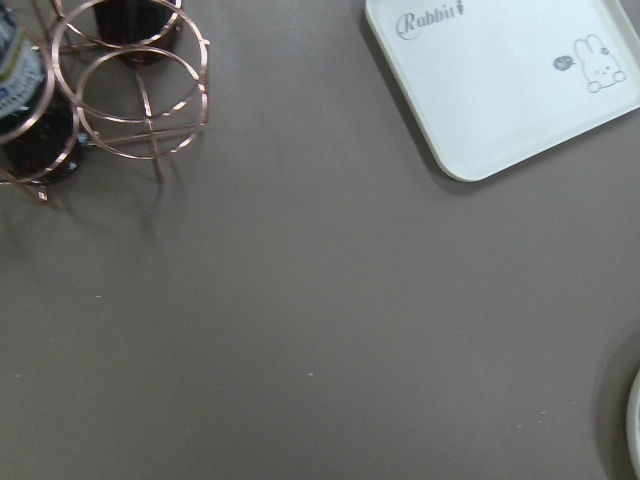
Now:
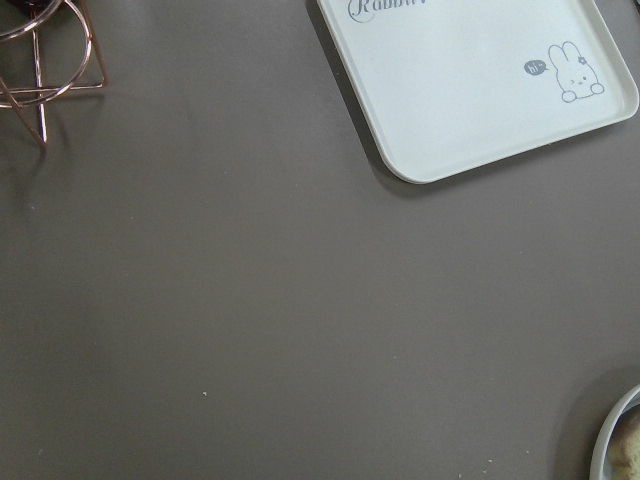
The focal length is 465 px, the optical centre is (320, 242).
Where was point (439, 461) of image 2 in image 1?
[502, 415]
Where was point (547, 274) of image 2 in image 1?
[583, 251]
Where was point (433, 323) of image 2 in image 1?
[489, 302]
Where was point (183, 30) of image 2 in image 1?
[258, 65]
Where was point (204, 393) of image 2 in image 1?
[312, 374]
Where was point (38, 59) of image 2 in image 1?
[145, 105]
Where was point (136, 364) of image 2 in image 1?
[257, 355]
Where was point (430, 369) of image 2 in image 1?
[490, 341]
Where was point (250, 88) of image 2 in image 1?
[320, 111]
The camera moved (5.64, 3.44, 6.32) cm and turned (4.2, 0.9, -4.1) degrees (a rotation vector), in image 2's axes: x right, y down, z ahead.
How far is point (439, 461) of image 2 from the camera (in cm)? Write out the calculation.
Same point in image 1: (502, 415)
Lens distortion: small
With the camera's turn undone = (502, 415) rotated by (-4.2, -0.9, 4.1) degrees = (485, 467)
Shift in x = 485 - 439 = 46 px
Pixels from centre = 485 - 320 = 165 px
Depth = (focal length × move right - pixels from centre × move ahead) / shift = (465 × 5.64 - 165 × 6.32) / 46 = (2622.6 - 1042.8) / 46 = 1579.8 / 46 = 34.3 cm
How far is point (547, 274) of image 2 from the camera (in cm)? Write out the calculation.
Same point in image 1: (583, 251)
Lens distortion: small
With the camera's turn undone = (583, 251) rotated by (-4.2, -0.9, 4.1) degrees = (572, 303)
Shift in y = 303 - 274 = 29 px
Pixels from centre = 303 - 242 = 61 px
Depth = (focal length × move down - pixels from centre × move ahead) / shift = (465 × 3.44 - 61 × 6.32) / 29 = (1599.6 - 385.52) / 29 = 1214.08 / 29 = 41.9 cm
